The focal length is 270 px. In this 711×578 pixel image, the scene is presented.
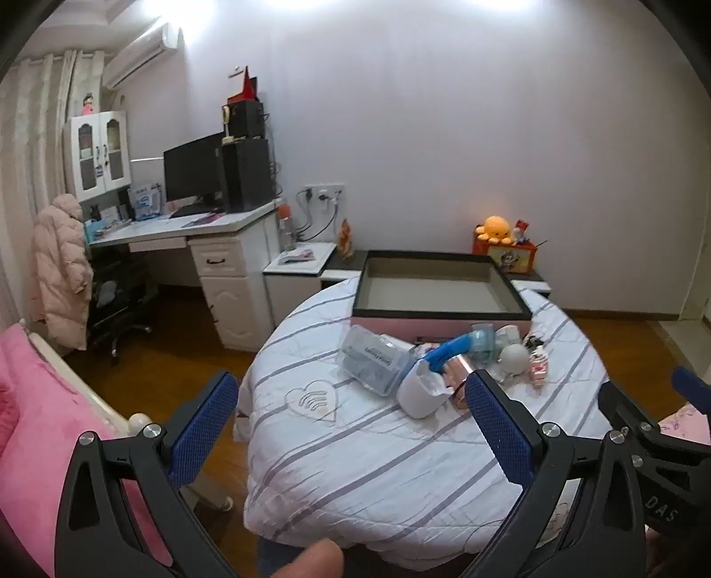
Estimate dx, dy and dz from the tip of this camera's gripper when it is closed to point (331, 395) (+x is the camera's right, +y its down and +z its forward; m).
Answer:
(-0.020, 0.093, 0.190)

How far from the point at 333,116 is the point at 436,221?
0.809 m

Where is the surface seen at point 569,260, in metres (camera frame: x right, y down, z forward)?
(1.427, -0.207, 1.341)

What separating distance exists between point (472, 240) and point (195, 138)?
6.167 ft

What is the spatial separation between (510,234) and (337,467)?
140.1 centimetres

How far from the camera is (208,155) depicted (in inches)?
50.95

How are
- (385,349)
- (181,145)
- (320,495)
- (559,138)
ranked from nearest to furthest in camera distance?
(320,495) → (385,349) → (559,138) → (181,145)

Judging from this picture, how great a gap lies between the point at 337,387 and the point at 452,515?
0.691 ft

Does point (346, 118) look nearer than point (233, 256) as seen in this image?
No

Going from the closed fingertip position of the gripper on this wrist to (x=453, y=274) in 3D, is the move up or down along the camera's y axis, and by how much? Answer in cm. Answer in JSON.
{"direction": "up", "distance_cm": 7.3}

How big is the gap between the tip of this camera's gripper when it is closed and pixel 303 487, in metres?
0.185

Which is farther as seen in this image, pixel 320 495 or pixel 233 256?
pixel 233 256

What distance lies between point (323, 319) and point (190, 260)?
1.924m

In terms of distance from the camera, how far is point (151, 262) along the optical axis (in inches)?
79.79

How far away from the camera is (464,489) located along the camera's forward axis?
0.645 ft

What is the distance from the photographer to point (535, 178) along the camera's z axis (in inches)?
46.68

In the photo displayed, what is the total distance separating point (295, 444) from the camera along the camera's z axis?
0.856 feet

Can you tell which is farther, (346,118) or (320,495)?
(346,118)

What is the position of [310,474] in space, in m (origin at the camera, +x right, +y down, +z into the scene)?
(-0.038, 0.182, 0.229)

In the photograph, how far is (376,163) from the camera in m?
1.350

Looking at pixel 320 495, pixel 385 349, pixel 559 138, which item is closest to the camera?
pixel 320 495

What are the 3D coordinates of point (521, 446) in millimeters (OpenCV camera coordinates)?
(51, 46, 60)

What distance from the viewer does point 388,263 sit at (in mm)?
583

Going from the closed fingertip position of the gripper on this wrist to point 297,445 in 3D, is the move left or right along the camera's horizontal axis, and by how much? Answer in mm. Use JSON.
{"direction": "left", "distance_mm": 54}

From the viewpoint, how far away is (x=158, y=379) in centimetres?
122.4

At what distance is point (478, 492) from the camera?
0.190 meters

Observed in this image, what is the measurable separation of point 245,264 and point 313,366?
0.955 metres
